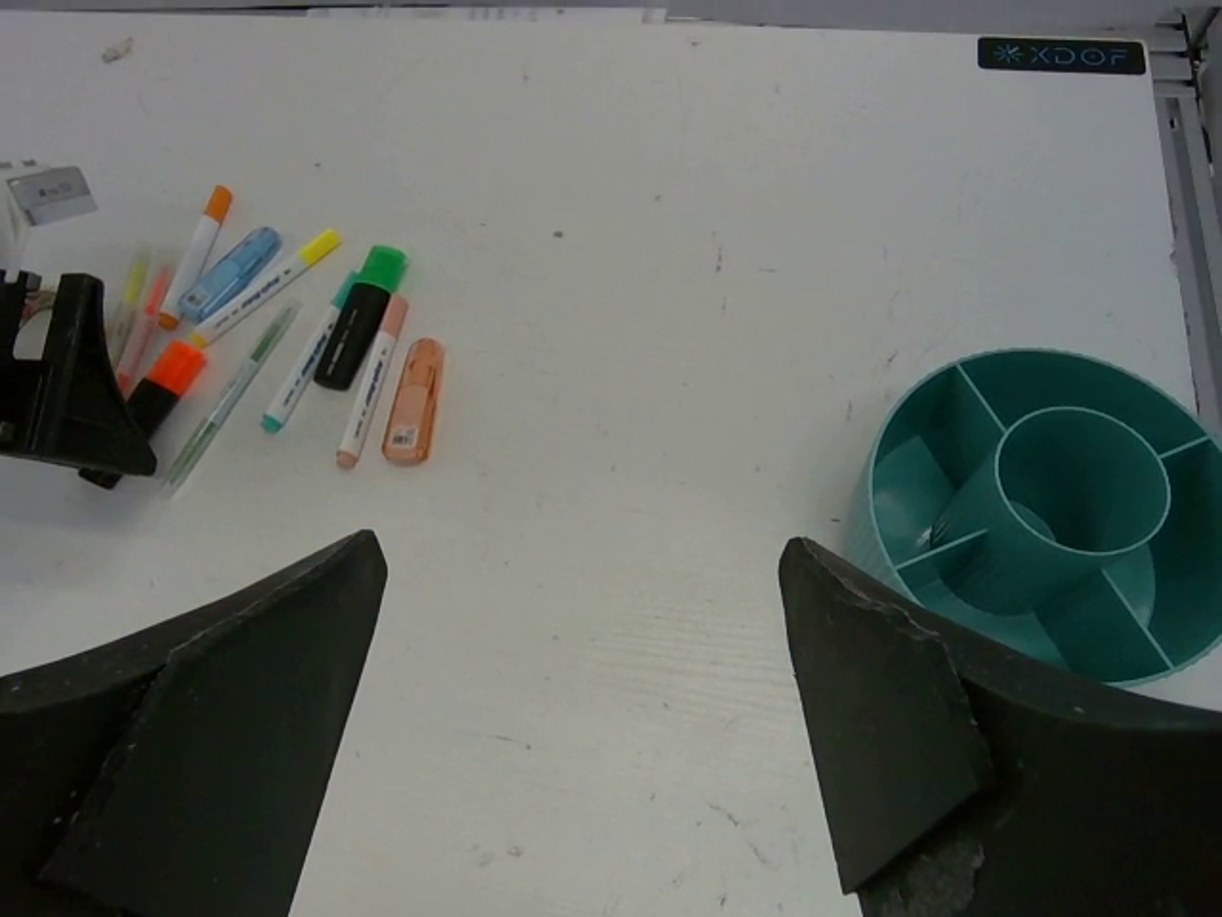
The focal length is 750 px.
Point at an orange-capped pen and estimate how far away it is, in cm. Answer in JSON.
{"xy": [413, 411], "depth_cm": 45.4}
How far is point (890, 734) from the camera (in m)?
0.094
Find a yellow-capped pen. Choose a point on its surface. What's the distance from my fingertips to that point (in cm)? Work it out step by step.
Where the fingertips would meet: pixel (579, 553), depth ~ 14.9 cm
Yellow-capped pen: pixel (316, 249), depth ~ 52.0 cm
Forward = object depth - fingertip depth = 52.0 - 14.9 = 37.1 cm
Right of the fingertips ~ -20.1 cm
Down from the fingertips ~ -17.1 cm
Total distance = sqrt(forward**2 + right**2 + down**2) = sqrt(37.1**2 + (-20.1)**2 + (-17.1)**2) = 45.5 cm
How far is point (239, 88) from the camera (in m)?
0.615
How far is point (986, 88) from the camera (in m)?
0.526
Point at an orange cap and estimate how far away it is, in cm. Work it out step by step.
Location: (180, 362)
Edge pixels: (164, 386), (191, 347)
Size in pixels = sqrt((191 - 164)**2 + (386 - 347)**2) = 47 px
True size ~ 3.1 cm
Distance = focal length * true size / size in pixels = 750 * 3.1 / 47 = 49.5 cm
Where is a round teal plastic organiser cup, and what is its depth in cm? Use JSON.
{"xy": [1037, 501], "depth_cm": 36.2}
